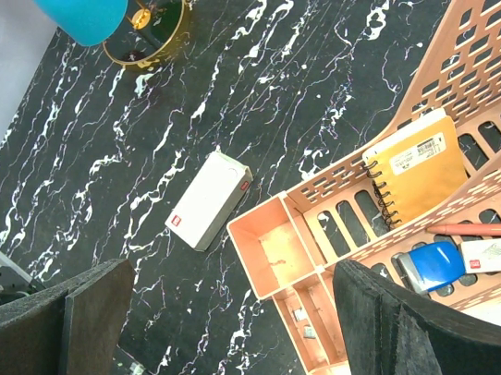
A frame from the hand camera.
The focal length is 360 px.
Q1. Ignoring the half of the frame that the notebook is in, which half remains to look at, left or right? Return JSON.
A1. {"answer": "left"}

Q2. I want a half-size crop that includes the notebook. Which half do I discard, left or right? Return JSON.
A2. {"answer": "left"}

